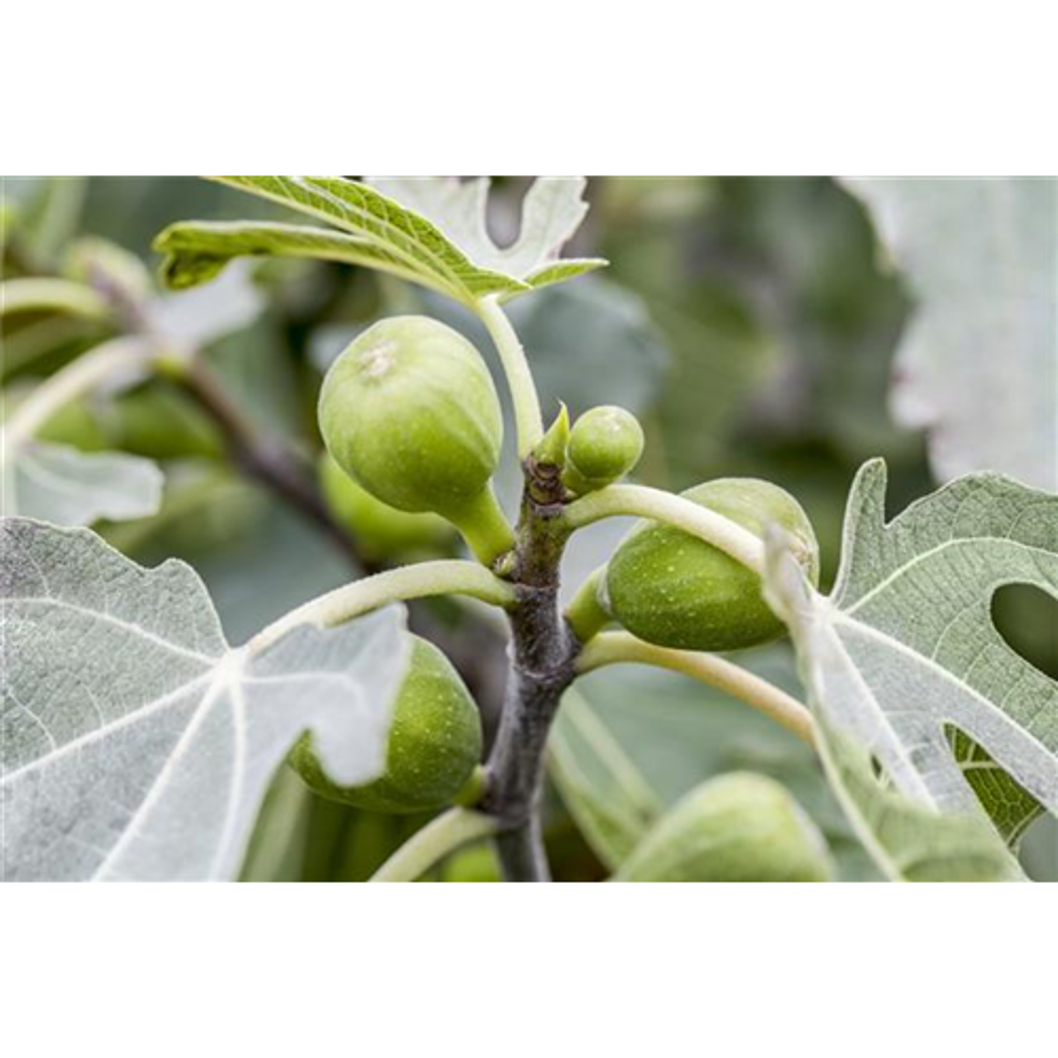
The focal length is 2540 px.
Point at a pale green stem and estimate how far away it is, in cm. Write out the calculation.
Location: (390, 593)
Edges: (250, 640), (504, 580)
Apparent size = √((504 − 250)² + (640 − 580)²) = 261 px
Actual size ≈ 5.0 cm
Depth = focal length × actual size / apparent size = 2540 × 5.0 / 261 = 48.7 cm
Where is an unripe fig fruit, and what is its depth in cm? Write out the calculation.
Location: (420, 424)
Edges: (365, 333), (496, 555)
Apparent size = √((496 − 365)² + (555 − 333)²) = 258 px
Actual size ≈ 4.9 cm
Depth = focal length × actual size / apparent size = 2540 × 4.9 / 258 = 48.2 cm
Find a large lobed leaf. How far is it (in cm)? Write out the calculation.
Location: (392, 231)
Edges: (163, 231), (599, 261)
Apparent size = √((599 − 163)² + (261 − 231)²) = 437 px
Actual size ≈ 9.5 cm
Depth = focal length × actual size / apparent size = 2540 × 9.5 / 437 = 55.2 cm
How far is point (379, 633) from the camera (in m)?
0.472
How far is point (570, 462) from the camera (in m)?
0.482
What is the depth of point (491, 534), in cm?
49.6
